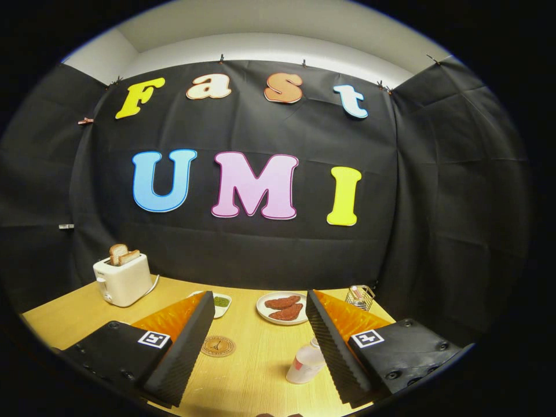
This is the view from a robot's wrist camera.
- deeper object, the white toaster at x=121, y=280 vs the white plate at x=282, y=308: the white plate
- deeper object, the surface at x=372, y=123 vs the round brown coaster at x=217, y=346: the surface at x=372, y=123
- deeper object, the surface at x=359, y=191 vs the surface at x=168, y=163: the surface at x=359, y=191
- depth of the surface at x=222, y=80: 757 millimeters
- estimated depth of the surface at x=271, y=249: 782 millimeters
- point-to-point distance the round brown coaster at x=217, y=346–the white toaster at x=121, y=280: 364 millimeters
- range the white plate at x=282, y=308 to the surface at x=271, y=249: 300 millimeters
